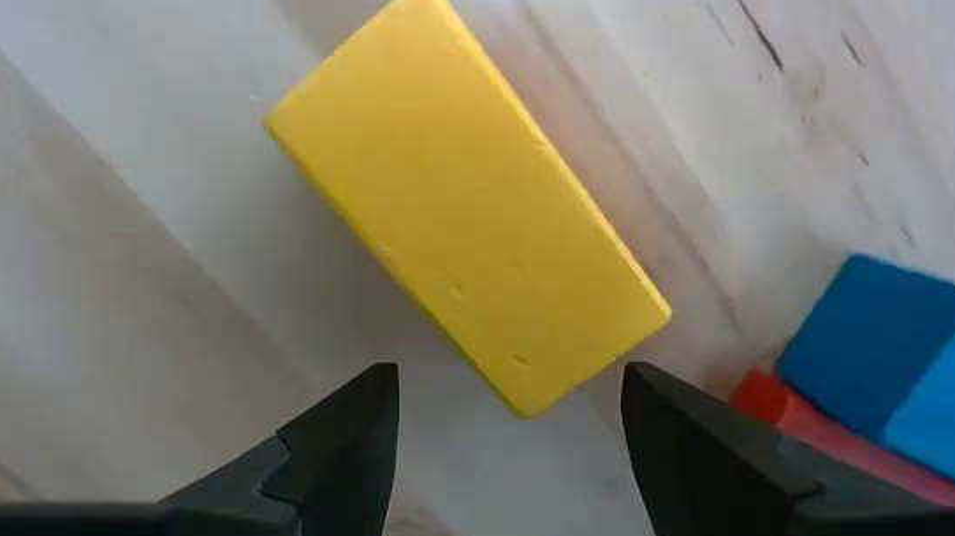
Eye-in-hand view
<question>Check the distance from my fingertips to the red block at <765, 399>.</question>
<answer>About 51 millimetres.</answer>
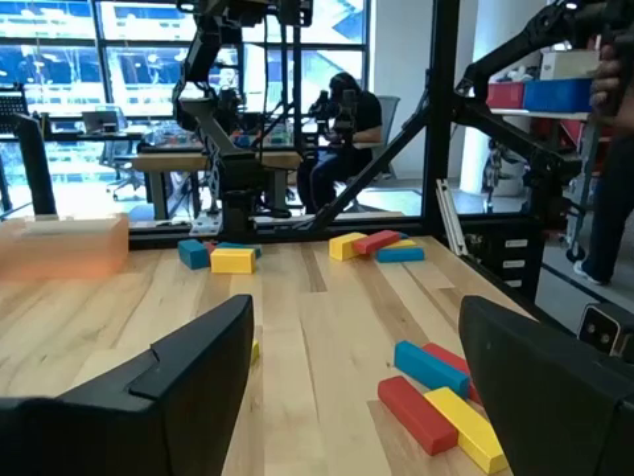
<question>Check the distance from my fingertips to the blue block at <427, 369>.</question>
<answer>About 296 millimetres.</answer>
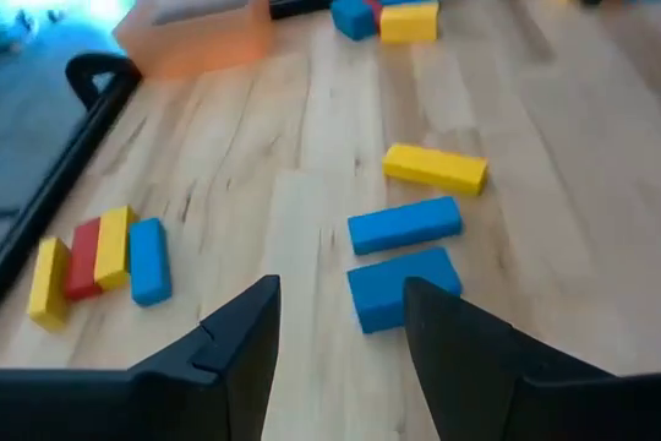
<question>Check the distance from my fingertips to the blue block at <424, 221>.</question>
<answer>About 177 millimetres.</answer>
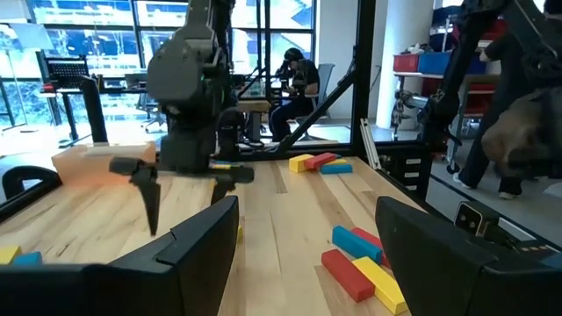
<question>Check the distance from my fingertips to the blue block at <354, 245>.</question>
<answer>About 296 millimetres.</answer>
